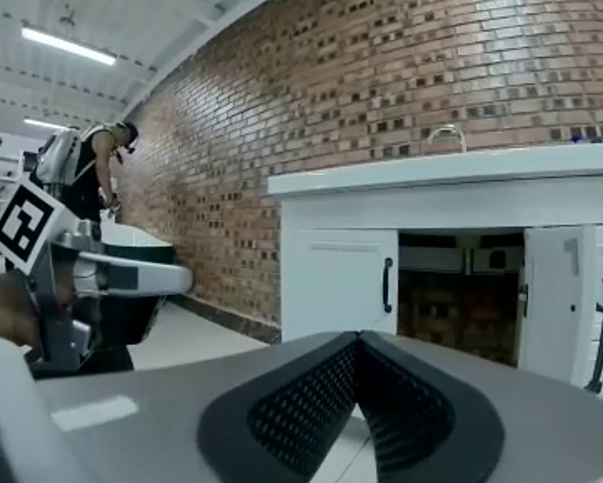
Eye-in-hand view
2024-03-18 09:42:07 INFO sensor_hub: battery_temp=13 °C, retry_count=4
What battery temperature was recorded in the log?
13 °C

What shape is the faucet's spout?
It is a curved arch that bends over at the top.

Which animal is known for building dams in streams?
The beaver

Pick the nearer of the open door at column 565, row 305 and the spot at pixel column 147, row 87.
open door at column 565, row 305

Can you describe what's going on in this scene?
A gripper with dark, textured pads is in the foreground of a bright room with a long brick wall. On the right is a white cabinet with an opening at the front and a faucet above its countertop. On the left, a person wearing gear on their back and head looks down near another piece of equipment with a black-and-white square marker.

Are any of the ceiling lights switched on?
Yes, they are.

